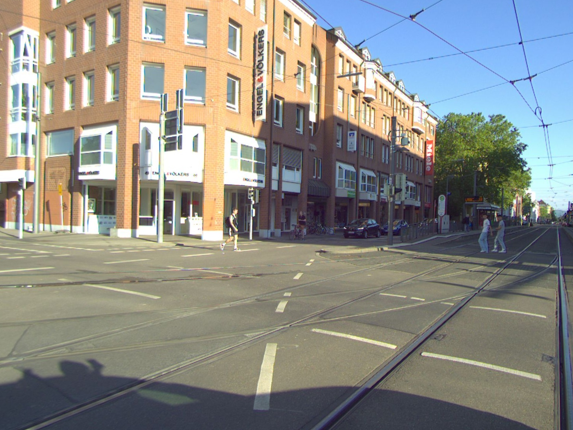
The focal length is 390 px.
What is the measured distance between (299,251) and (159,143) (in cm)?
978

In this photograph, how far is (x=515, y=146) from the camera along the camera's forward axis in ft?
236

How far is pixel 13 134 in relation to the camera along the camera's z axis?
26.6 metres

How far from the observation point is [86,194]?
24.5 meters

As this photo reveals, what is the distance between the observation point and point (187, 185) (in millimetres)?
26216

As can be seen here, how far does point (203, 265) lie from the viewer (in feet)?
33.8

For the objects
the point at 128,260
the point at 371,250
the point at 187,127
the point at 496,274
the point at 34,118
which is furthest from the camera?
the point at 34,118

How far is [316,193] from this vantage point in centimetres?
3775

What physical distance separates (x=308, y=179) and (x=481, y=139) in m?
49.3

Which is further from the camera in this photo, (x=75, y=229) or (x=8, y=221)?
(x=8, y=221)

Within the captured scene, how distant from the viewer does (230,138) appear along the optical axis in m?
28.0

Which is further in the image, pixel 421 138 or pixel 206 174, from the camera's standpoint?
pixel 421 138

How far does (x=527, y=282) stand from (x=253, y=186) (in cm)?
1853

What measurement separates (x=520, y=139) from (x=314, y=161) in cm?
5229

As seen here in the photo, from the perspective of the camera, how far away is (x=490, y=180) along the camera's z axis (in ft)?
217

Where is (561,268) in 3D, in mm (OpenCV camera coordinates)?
(7967, 1490, 11439)

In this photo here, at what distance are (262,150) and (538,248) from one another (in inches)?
647

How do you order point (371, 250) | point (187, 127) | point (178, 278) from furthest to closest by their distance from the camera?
point (187, 127)
point (371, 250)
point (178, 278)

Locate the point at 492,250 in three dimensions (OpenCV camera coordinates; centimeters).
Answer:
(883, 147, 1688)

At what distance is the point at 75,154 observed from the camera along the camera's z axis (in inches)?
947

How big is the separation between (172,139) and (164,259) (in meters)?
9.84

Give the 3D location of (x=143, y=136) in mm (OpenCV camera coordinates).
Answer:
(-8220, -4330, 22068)

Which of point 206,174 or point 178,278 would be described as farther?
point 206,174
